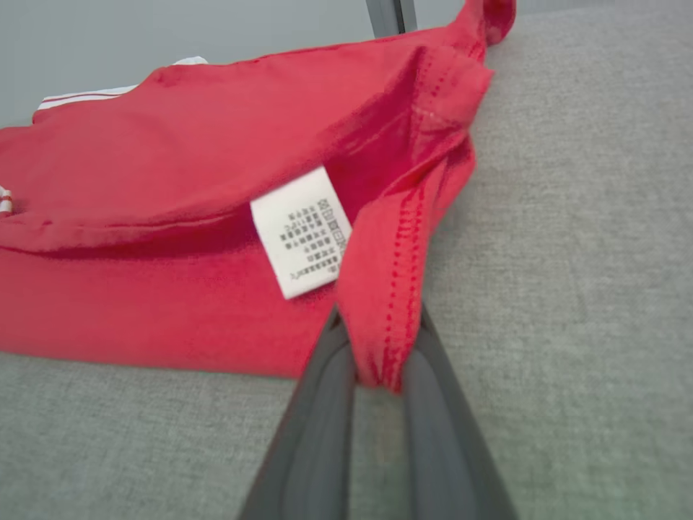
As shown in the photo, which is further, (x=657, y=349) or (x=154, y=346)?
(x=154, y=346)

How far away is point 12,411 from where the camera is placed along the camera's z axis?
5.17 inches

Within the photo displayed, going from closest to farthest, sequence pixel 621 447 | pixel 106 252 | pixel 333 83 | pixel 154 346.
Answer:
pixel 621 447, pixel 154 346, pixel 106 252, pixel 333 83

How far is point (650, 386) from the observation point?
76 mm

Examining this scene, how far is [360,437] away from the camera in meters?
0.09

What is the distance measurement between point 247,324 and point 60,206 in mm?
135

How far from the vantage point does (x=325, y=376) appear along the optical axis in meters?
0.07

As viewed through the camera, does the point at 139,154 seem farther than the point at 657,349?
Yes

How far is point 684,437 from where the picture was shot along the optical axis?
0.227ft

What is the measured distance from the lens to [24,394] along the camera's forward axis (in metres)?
0.13

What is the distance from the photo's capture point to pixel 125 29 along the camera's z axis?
1.895 feet

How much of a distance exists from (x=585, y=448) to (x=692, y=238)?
7.1 cm

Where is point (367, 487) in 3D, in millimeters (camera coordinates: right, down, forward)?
(5, 55, 85)

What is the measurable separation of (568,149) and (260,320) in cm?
12.6

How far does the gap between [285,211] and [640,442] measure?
10.5cm

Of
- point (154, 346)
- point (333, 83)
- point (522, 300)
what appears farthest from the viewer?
point (333, 83)

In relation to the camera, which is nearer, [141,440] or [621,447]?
[621,447]

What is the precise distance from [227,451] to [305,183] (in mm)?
78

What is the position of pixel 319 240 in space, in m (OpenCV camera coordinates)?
(-0.008, -0.006, 0.101)

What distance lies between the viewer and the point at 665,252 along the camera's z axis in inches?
3.63

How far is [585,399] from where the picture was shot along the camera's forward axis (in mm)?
79

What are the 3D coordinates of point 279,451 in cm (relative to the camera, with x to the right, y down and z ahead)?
(-1.1, 3.1, 5.8)

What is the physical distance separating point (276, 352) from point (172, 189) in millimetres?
97
